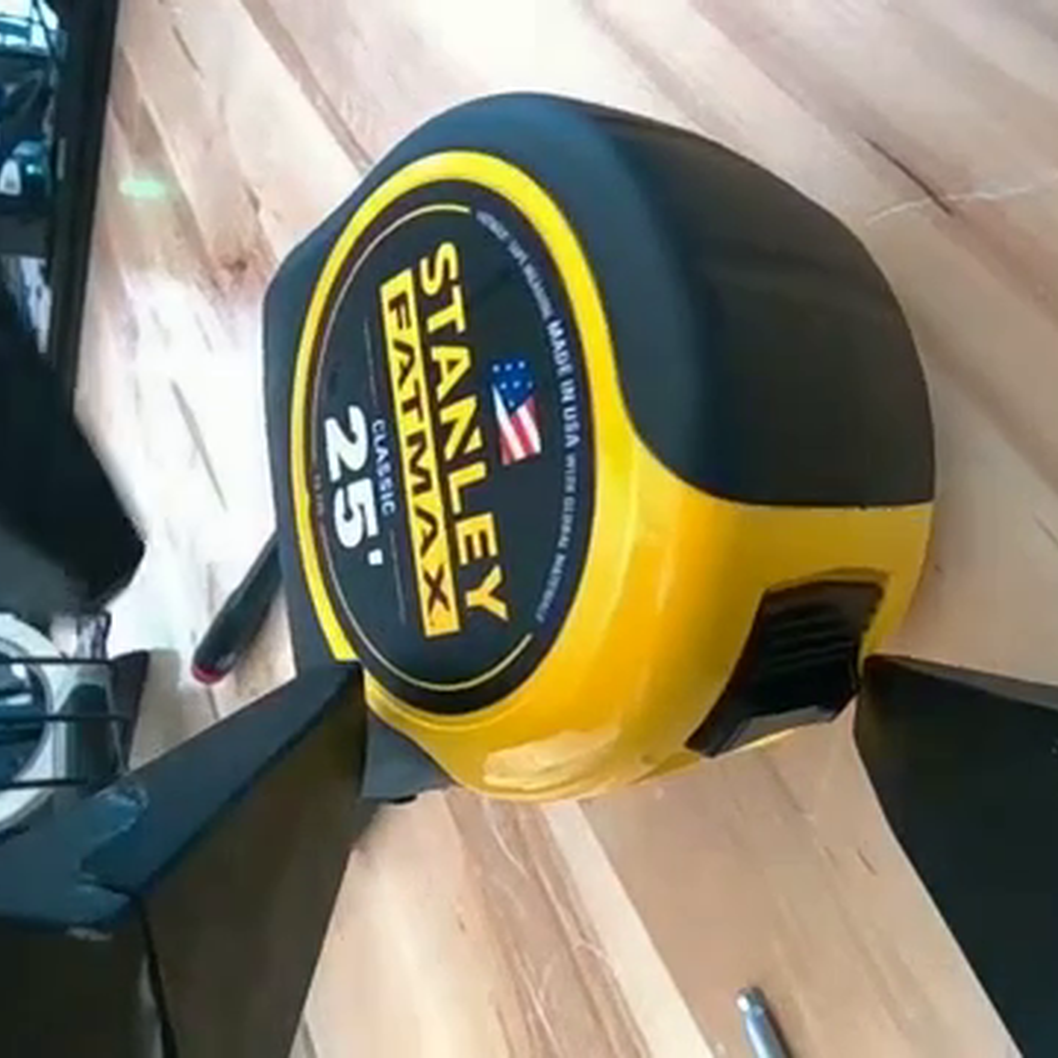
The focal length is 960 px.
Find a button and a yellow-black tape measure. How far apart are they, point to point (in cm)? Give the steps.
Button: pixel (794, 653), depth ≈ 9.4 cm
Yellow-black tape measure: pixel (565, 442), depth ≈ 8.8 cm
Difference across the image ≈ 3.0 cm
Depth difference = 9.4 - 8.8 = 0.6 cm
Total distance = √(difference across the image² + depth difference²) = √(3.0² + 0.6²) = 3.1 cm
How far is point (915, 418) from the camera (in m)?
0.098
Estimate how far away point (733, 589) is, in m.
0.085
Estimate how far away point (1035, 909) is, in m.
0.077
